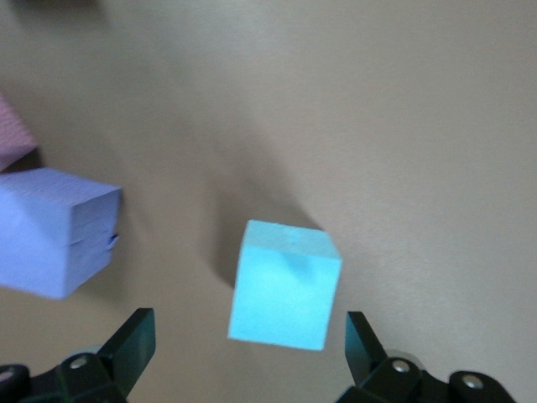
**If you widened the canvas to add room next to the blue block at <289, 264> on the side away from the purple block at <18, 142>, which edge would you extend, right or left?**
Right

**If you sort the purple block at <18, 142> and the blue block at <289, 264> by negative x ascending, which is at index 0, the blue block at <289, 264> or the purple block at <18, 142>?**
The blue block

